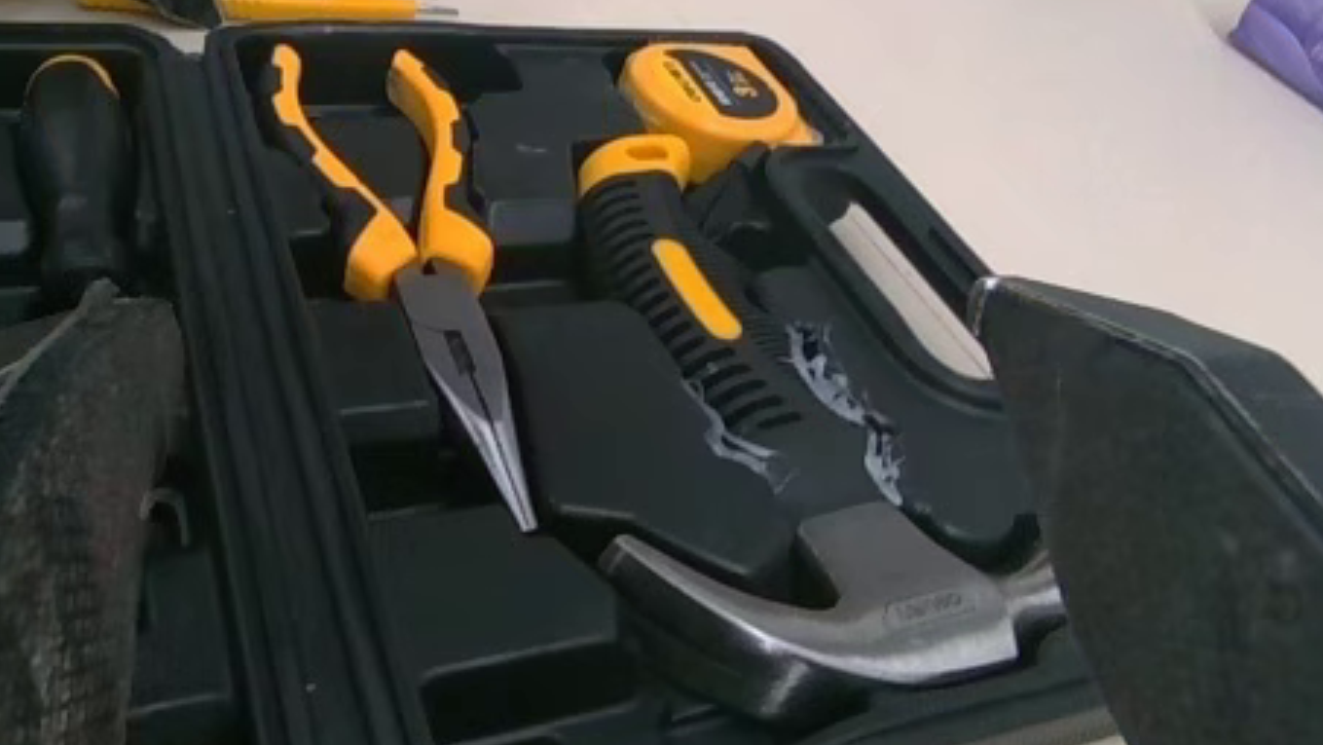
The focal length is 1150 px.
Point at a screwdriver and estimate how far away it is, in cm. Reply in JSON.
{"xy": [71, 138], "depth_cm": 26.5}
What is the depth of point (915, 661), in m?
0.200
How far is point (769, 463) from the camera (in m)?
0.231
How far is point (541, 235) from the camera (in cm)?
28.3
